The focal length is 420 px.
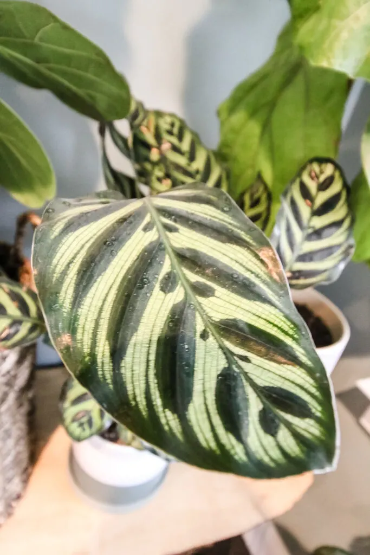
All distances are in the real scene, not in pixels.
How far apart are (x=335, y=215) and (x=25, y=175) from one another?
1.11 ft

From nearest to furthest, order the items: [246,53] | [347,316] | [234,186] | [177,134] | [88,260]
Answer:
[88,260] → [177,134] → [234,186] → [246,53] → [347,316]

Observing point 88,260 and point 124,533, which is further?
point 124,533

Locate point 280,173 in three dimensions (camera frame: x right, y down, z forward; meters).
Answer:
(0.12, -0.13, 0.52)

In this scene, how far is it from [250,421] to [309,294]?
1.40ft

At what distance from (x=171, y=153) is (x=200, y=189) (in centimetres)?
11

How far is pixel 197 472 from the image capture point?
25.0 inches

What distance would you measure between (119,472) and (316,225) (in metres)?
0.38

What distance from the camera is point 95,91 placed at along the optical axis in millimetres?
406

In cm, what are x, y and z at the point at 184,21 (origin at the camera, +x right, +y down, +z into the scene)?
(0, -35, 57)

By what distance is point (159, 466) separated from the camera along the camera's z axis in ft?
1.80

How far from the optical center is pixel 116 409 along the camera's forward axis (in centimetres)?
23

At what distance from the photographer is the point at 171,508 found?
583mm

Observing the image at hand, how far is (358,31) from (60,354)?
293mm

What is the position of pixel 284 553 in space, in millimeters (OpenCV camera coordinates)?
(198, 547, 826)

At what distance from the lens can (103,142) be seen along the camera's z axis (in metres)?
0.45

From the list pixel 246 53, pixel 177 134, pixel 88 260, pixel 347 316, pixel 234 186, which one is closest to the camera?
pixel 88 260

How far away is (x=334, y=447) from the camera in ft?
0.74

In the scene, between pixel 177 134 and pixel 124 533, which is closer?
pixel 177 134

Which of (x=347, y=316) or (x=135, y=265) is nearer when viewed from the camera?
(x=135, y=265)

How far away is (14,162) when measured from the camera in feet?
1.54

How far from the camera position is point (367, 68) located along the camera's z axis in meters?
0.29

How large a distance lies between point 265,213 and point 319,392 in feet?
0.79
